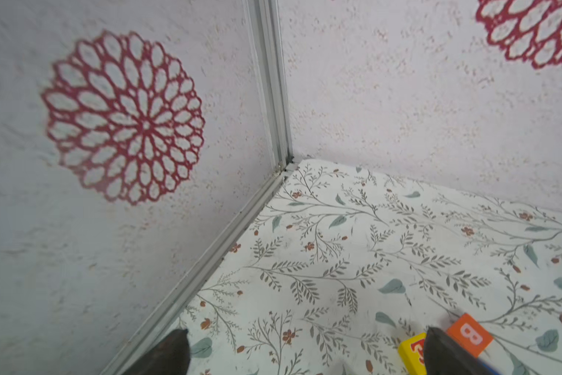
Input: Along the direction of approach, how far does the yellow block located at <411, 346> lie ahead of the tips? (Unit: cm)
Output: 8.0
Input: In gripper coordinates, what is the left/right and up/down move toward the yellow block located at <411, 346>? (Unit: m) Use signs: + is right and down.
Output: (0.089, 0.121)
